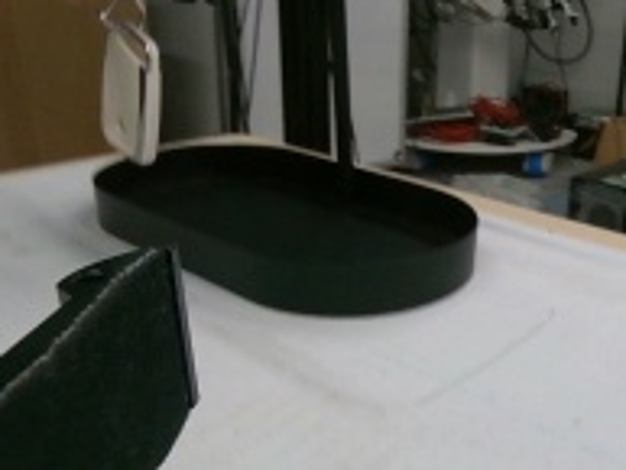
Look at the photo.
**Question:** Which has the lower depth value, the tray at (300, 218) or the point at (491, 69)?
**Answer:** The tray at (300, 218)

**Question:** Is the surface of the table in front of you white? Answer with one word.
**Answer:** Yes

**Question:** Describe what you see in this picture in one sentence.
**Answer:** A dark, oval-shaped tray sits on a white tabletop, with a pale rounded object hanging from a metal loop at the upper left, a dark gripper finger at the lower left, and a cluttered room in the background.

